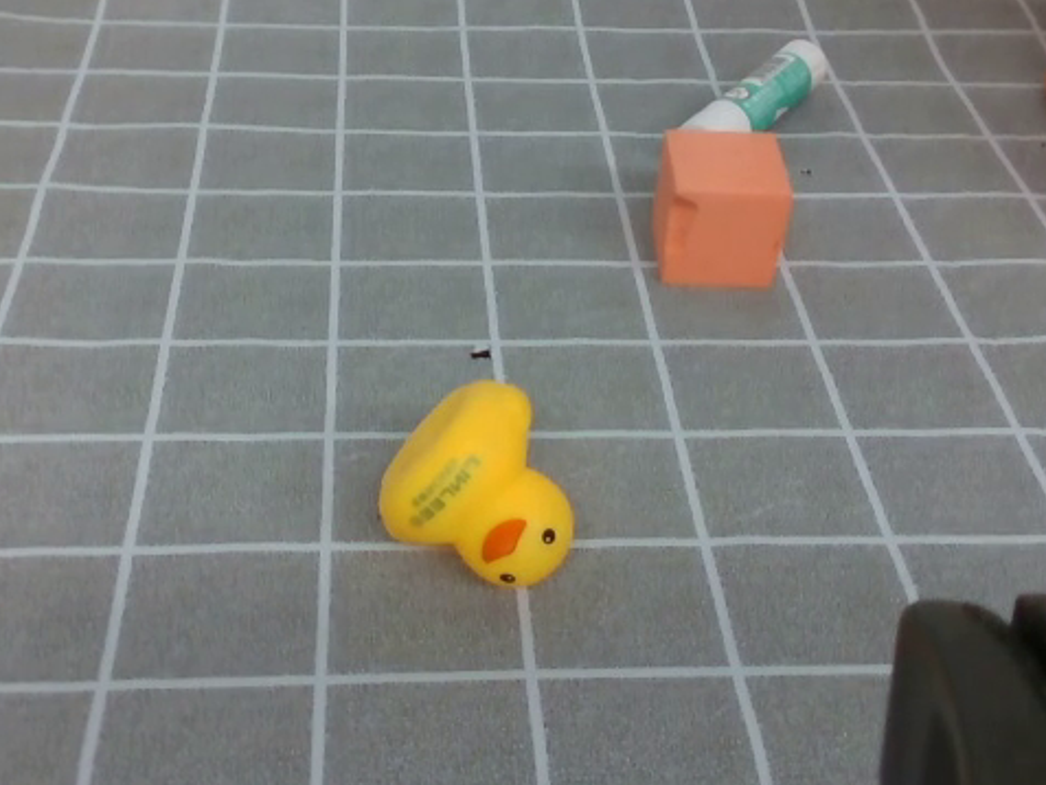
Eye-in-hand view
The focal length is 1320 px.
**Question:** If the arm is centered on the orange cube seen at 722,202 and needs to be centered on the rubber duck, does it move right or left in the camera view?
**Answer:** left

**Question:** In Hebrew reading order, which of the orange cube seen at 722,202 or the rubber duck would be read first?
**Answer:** the orange cube

